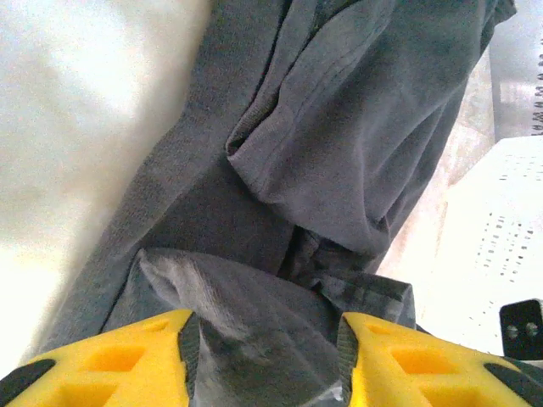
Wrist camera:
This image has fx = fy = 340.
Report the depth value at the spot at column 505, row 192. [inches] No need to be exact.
13 in.
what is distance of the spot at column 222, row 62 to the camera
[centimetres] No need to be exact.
12 cm.
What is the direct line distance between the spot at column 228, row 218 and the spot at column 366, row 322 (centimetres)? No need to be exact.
8 cm.
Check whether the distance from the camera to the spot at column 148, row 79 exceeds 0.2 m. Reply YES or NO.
NO.
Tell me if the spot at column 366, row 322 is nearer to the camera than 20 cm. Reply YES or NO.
YES.
